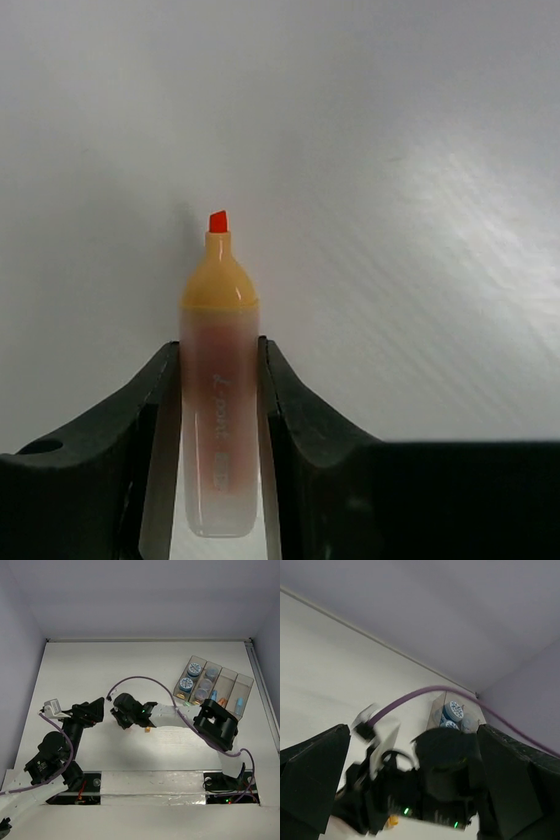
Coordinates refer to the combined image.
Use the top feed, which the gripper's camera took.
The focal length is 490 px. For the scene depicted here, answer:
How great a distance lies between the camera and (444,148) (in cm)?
15.6

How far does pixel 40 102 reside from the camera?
152 millimetres

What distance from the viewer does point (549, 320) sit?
0.539 ft

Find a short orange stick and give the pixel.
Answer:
(218, 298)

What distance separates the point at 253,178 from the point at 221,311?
0.048m

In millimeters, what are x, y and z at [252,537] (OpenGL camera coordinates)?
(-10, -94, -173)

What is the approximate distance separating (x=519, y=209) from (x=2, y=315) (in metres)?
0.176

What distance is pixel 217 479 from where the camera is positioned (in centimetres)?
14.6

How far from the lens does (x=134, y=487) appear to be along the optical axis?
0.072 metres

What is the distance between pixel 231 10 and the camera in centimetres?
14.9

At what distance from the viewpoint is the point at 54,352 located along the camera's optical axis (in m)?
0.163

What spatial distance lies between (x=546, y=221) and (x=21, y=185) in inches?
6.70

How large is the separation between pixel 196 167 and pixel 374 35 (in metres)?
0.068

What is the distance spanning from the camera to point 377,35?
15.1cm

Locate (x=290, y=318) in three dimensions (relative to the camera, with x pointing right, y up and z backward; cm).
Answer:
(0.3, -1.3, -16.3)
